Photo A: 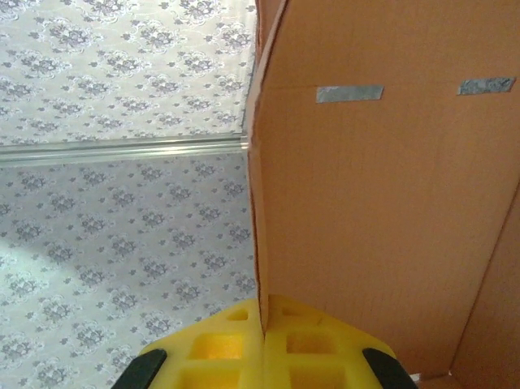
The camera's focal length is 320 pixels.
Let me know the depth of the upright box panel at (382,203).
11.1 centimeters
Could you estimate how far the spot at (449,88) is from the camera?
9.7 centimeters
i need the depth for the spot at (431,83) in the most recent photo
9.6 centimeters
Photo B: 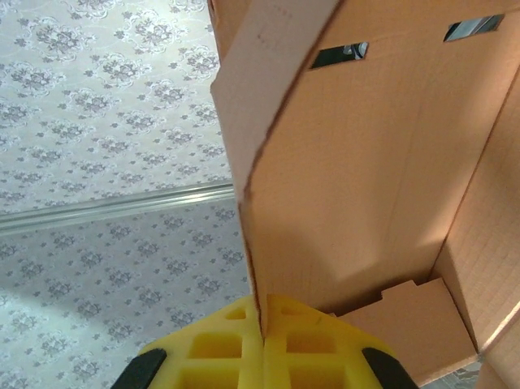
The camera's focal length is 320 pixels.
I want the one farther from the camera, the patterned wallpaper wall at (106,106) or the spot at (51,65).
The patterned wallpaper wall at (106,106)
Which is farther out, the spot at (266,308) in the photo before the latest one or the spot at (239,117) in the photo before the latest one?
The spot at (239,117) in the photo before the latest one
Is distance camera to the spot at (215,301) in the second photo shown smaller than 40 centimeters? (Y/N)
N
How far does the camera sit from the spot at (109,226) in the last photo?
78.1 centimeters
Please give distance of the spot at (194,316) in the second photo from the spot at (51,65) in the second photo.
53.0 centimeters
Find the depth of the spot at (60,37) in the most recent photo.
43.7 centimeters
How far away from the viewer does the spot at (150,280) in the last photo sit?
71.8 centimeters
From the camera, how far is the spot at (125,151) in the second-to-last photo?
76.6 centimeters
